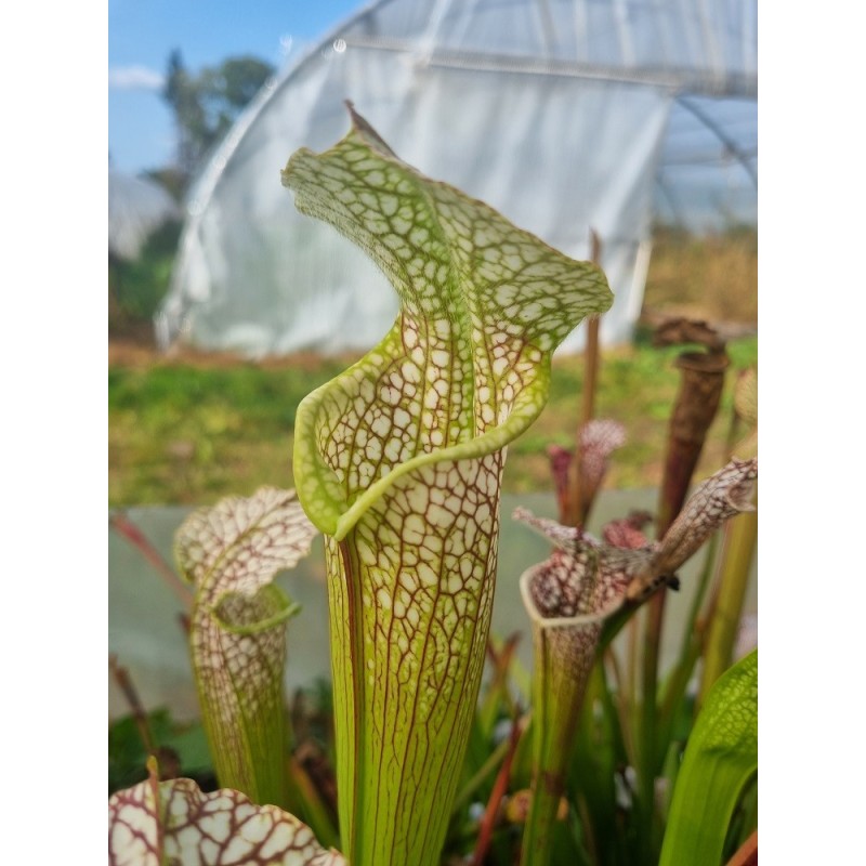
- What's the distance to the green stalk at (729,599) from the camera position, in millimeters?
- Looks like 829 millimeters.
- From this vantage point, how far off is the plant stem at (672,499), in millimeters?
- I'd estimate 809 millimeters.
- What's the distance between the green stalk at (729,599) and the plant stem at (672,499), in millimeters?
- That's roughly 82 millimeters.
